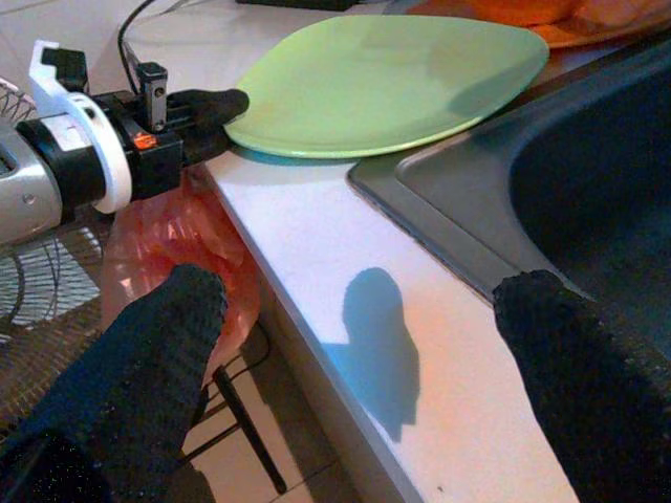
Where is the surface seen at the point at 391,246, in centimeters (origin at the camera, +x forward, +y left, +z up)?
(20.6, -2.9, 0.0)

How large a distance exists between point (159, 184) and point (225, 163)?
62 millimetres

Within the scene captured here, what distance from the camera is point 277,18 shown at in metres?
0.543

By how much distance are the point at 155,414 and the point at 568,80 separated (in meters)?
0.328

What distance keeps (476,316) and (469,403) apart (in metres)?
0.037

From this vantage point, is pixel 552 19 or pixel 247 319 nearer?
pixel 552 19

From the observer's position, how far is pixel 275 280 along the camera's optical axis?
0.213 meters

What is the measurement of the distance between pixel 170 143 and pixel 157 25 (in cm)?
51.0

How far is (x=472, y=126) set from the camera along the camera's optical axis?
0.263 meters

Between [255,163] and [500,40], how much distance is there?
21.0 centimetres

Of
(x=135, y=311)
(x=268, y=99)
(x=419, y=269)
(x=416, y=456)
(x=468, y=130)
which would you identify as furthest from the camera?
(x=268, y=99)

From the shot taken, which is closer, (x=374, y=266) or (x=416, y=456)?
(x=416, y=456)

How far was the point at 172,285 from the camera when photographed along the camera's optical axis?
0.290ft

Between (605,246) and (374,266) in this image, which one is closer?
(374,266)

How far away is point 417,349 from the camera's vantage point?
6.46 inches

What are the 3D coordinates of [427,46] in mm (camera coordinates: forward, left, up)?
(347, -80, 167)

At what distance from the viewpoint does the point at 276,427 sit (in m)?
0.861

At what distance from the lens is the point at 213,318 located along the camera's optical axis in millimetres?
94

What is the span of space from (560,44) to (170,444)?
14.42 inches

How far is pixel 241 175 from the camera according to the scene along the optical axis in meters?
0.281

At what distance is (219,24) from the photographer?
0.574m

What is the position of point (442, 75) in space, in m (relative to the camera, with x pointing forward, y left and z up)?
(0.310, -0.083, 0.127)

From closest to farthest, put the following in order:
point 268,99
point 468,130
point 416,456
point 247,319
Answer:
point 416,456 → point 468,130 → point 268,99 → point 247,319
